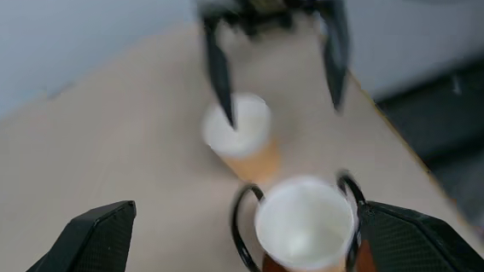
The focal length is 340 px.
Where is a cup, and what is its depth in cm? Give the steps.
Location: (247, 147)
Endpoints: (209, 144), (271, 132)
Size in pixels = sqrt((271 - 209)**2 + (144 - 132)**2) = 63 px
Physical size ~ 6.0 cm
Depth = focal length * physical size / size in pixels = 340 * 6.0 / 63 = 32.4 cm
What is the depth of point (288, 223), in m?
0.295
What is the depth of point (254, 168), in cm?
36.2
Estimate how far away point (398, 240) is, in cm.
8.3
